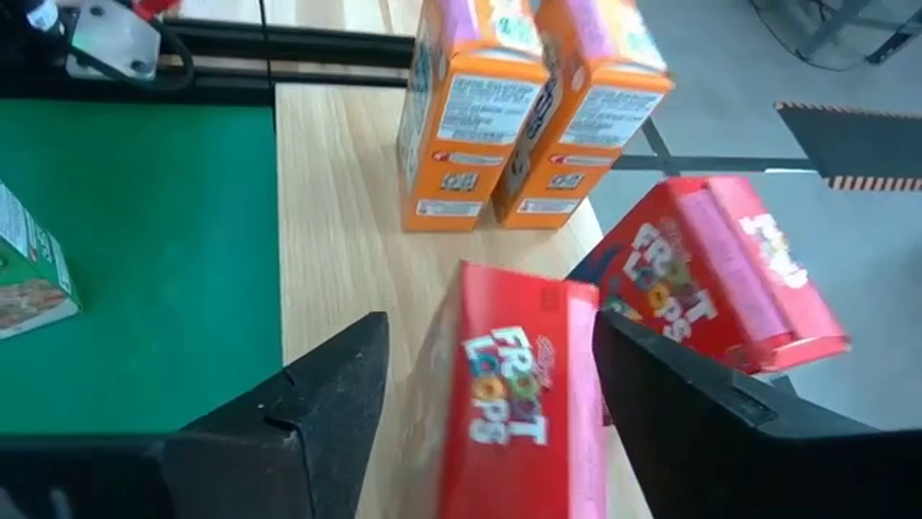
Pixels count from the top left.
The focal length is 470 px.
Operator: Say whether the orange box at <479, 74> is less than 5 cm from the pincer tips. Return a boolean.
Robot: false
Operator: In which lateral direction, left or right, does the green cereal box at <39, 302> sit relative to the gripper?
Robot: left
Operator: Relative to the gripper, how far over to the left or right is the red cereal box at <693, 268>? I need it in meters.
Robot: 0.07 m right
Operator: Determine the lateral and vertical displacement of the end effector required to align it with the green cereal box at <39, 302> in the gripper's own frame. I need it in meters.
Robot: 0.22 m left / 0.04 m down
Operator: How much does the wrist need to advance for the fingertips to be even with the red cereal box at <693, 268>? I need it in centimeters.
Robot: roughly 5 cm
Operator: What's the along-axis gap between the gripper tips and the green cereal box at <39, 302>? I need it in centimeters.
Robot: roughly 11 cm
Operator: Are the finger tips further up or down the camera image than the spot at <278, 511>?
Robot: up
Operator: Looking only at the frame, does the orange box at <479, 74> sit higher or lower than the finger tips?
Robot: higher
